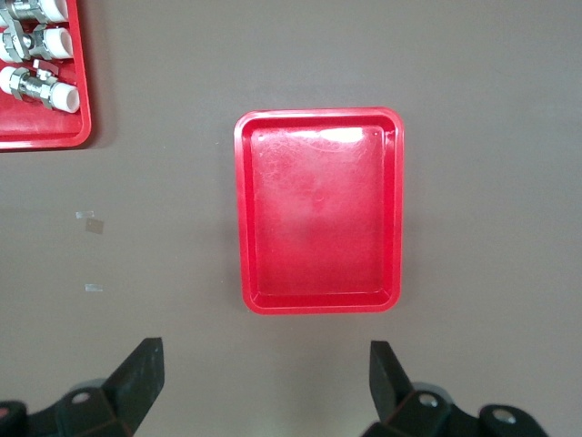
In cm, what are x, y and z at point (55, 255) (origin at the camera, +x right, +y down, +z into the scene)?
(-41.7, 6.2, 61.2)

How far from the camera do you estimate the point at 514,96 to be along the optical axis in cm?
56.0

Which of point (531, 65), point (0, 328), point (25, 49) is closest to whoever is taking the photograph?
point (25, 49)

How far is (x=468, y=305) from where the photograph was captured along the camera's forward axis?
617 millimetres

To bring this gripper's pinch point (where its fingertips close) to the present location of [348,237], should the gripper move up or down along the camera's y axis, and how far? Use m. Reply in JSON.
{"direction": "up", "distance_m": 0.030}

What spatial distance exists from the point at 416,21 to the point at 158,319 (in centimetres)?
65.7

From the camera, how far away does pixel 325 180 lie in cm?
58.5

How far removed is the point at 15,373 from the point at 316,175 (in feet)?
2.181

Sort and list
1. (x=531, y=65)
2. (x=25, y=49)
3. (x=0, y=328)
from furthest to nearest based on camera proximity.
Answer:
(x=0, y=328)
(x=531, y=65)
(x=25, y=49)

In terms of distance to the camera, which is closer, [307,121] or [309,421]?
[307,121]

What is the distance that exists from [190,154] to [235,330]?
31.7 centimetres

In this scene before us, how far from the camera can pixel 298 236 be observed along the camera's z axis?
1.970 feet

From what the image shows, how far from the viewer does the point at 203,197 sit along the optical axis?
23.35 inches

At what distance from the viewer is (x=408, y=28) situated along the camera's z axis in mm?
545

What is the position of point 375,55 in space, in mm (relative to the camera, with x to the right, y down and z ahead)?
(129, -260, 552)

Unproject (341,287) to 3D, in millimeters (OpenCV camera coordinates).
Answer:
(84, 117, 614)

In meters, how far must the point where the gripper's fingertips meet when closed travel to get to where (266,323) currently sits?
0.483

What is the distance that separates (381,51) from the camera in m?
0.551

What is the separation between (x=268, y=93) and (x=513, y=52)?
0.391 meters

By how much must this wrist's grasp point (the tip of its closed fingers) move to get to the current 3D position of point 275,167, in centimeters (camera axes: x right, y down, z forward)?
(-1.9, -14.7, 41.8)

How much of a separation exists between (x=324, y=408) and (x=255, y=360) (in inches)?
6.29

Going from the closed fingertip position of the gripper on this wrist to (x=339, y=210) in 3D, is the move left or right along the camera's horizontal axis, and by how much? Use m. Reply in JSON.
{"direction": "right", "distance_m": 0.088}

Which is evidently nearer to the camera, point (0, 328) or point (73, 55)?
point (73, 55)

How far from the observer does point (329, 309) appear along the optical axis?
59.2 cm

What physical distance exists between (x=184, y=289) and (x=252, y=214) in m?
0.185

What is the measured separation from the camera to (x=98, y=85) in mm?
564

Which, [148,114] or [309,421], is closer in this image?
[148,114]
